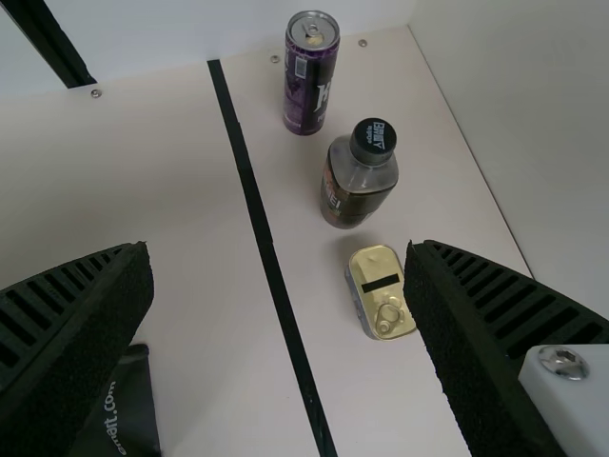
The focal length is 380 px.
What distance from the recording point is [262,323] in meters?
0.426

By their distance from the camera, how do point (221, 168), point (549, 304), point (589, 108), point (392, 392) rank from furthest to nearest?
point (221, 168)
point (392, 392)
point (589, 108)
point (549, 304)

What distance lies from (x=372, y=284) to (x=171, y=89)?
1.261 feet

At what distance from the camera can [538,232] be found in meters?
0.443

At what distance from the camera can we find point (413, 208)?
488 mm

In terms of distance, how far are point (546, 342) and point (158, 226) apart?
447mm

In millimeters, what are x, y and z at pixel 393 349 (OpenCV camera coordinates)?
(101, 139, 426)

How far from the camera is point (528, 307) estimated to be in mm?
79

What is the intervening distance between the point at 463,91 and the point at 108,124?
48.2 cm

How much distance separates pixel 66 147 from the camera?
483mm

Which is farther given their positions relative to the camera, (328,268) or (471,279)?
(328,268)

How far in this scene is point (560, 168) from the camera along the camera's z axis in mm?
390

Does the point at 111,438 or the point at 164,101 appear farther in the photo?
the point at 164,101

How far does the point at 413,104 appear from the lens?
1.784ft

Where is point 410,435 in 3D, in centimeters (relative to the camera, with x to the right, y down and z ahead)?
(11.3, 22.3, 39.8)

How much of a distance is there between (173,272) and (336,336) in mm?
203

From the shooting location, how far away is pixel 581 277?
1.308 feet

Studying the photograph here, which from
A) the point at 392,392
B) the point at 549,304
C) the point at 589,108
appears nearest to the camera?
the point at 549,304

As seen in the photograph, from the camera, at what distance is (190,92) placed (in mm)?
524

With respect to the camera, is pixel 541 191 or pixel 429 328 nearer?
pixel 429 328

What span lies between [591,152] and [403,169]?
0.680 feet

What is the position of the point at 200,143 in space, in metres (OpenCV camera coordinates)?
(-0.140, -0.113, 0.498)

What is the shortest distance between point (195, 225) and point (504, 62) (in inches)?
16.18
